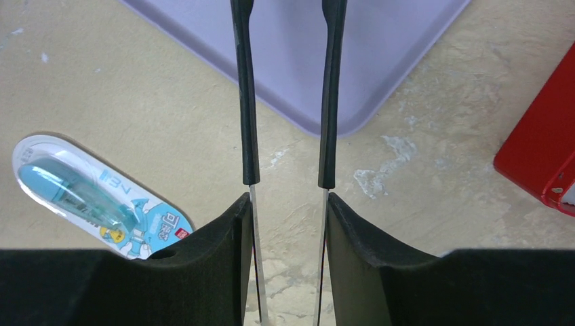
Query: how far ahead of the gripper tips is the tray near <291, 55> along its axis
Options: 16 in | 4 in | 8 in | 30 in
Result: 4 in
